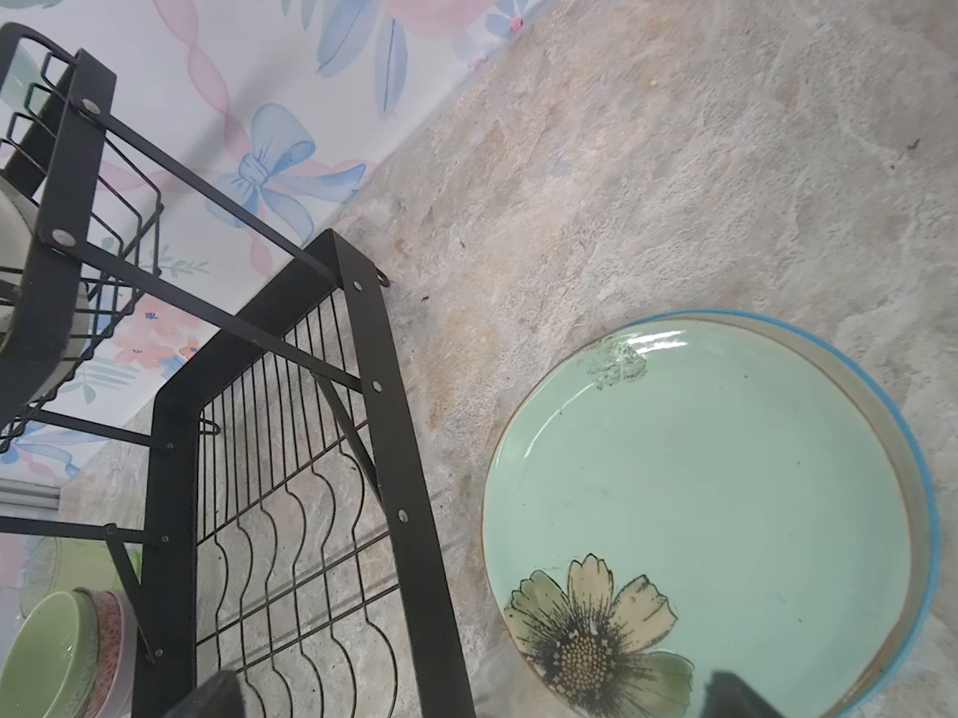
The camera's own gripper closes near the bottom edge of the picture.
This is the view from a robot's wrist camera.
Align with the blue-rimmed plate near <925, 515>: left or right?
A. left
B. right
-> B
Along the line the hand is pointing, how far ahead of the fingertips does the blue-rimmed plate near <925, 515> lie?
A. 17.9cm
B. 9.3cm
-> B
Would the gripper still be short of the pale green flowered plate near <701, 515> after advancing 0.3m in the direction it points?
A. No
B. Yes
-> A
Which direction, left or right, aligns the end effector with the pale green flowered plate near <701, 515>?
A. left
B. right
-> B
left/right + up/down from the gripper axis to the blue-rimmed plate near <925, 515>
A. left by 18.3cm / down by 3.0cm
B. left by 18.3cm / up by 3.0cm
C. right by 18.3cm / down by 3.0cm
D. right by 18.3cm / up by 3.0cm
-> C
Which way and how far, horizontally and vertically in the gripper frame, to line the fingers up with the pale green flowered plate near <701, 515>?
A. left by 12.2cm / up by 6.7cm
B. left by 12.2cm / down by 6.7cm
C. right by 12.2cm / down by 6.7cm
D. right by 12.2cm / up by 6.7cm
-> C
